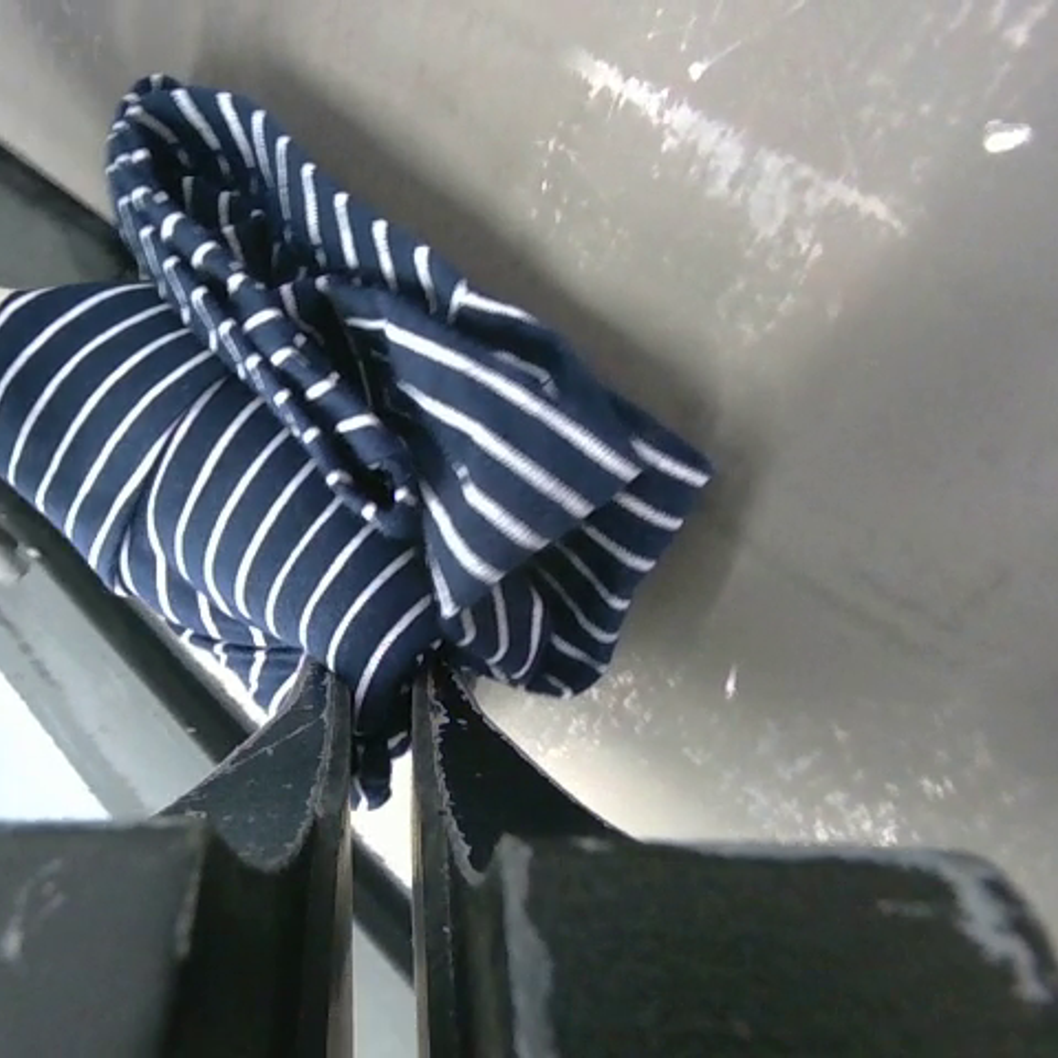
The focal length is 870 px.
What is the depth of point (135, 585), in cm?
13.8
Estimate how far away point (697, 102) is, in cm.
9.1
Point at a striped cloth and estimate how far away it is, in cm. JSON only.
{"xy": [305, 441], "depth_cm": 11.5}
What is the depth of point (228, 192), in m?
0.128
